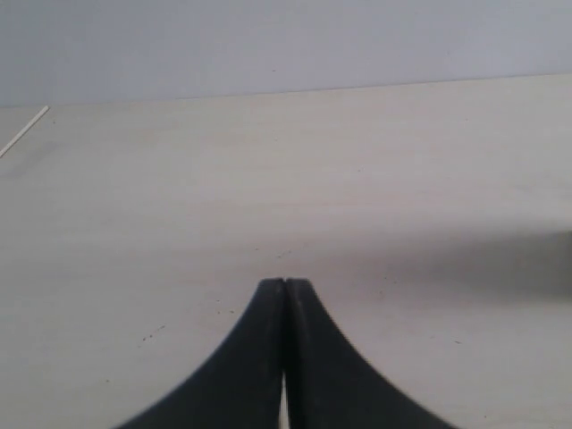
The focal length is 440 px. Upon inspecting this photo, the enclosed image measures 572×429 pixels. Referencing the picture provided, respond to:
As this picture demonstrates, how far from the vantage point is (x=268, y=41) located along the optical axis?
620mm

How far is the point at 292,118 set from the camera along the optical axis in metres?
0.590

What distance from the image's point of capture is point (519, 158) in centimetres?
47.5

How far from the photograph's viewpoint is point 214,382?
0.070 m

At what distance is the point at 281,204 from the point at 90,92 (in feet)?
1.297

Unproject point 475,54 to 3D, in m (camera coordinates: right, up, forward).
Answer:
(0.276, 0.203, 0.642)

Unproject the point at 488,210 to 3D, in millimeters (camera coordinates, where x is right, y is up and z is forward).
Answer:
(189, -15, 411)

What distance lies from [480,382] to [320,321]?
9.34 inches

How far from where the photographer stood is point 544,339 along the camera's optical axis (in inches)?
11.79

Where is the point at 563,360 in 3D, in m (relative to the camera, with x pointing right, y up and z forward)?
(0.180, -0.107, 0.286)

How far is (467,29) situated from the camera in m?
0.620

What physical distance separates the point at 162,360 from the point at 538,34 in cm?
64.3

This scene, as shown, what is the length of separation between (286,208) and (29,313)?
0.765 ft

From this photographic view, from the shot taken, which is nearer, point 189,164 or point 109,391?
point 109,391

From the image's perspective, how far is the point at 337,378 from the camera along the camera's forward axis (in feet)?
0.236

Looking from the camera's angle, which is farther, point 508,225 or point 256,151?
point 256,151

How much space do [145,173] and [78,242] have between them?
0.118 meters

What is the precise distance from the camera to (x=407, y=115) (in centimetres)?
57.5

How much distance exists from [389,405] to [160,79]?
650 mm

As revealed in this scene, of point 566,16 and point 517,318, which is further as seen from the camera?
point 566,16

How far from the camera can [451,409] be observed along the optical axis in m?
0.266

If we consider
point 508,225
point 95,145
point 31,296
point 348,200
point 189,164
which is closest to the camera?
point 31,296

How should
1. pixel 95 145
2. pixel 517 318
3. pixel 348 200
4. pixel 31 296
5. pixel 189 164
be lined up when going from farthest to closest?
pixel 95 145 → pixel 189 164 → pixel 348 200 → pixel 31 296 → pixel 517 318
